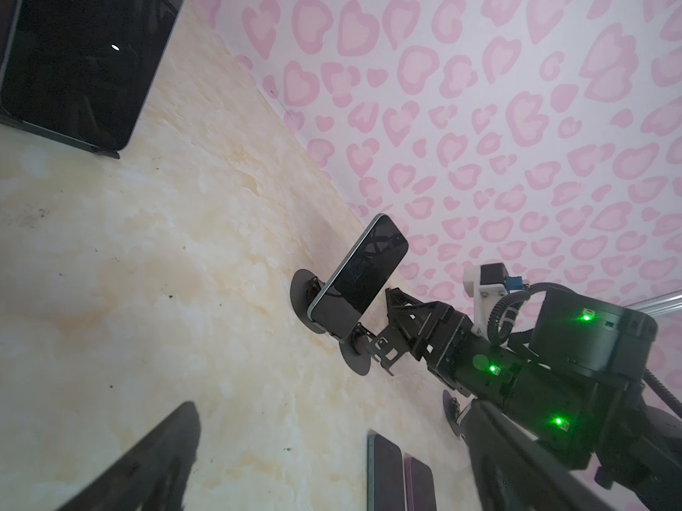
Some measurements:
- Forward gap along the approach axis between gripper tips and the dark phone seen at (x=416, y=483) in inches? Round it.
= 6
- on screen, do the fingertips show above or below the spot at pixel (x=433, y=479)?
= above
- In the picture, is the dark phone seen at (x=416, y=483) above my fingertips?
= no
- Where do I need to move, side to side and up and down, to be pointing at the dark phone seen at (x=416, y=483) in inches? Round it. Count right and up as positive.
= [+5, -14]
